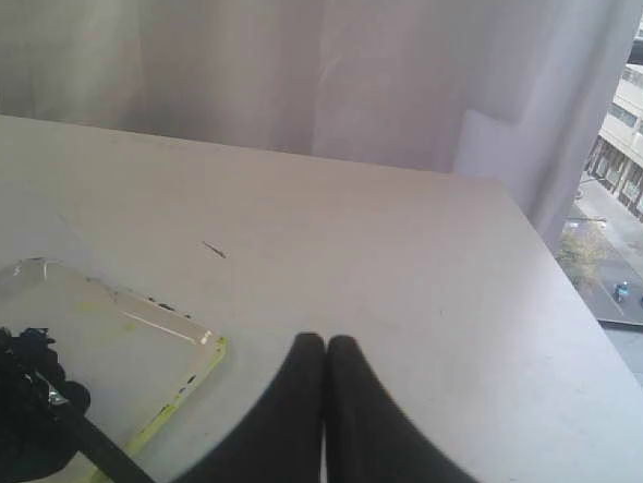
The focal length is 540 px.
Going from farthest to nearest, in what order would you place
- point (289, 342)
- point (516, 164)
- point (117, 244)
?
point (516, 164) → point (117, 244) → point (289, 342)

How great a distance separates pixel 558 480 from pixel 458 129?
20.99 inches

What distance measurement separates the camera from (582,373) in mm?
439

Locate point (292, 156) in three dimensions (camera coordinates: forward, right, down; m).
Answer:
(0.773, -0.042, -0.123)

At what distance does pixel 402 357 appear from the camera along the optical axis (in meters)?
0.431

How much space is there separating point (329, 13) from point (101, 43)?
314 mm

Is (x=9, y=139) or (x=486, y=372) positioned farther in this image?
(x=9, y=139)

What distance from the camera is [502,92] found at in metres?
0.742

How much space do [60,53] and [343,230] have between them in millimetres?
482

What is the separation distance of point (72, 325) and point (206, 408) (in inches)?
5.24

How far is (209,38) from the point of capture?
2.385 ft

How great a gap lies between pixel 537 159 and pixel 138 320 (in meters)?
0.616

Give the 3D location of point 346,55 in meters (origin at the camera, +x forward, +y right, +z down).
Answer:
(0.731, 0.034, -0.256)

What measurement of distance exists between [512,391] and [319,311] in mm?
347

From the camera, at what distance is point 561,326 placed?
0.491 metres

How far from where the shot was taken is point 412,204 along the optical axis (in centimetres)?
67.8

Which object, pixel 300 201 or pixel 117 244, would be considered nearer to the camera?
pixel 117 244

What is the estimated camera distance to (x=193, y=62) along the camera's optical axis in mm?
745

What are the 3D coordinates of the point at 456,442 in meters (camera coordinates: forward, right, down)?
(0.362, 0.089, 0.133)

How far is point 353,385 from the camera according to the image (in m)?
0.088

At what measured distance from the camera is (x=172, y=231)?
0.553 meters

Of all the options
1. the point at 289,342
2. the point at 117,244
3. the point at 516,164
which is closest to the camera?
the point at 289,342

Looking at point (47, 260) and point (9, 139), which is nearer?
point (47, 260)
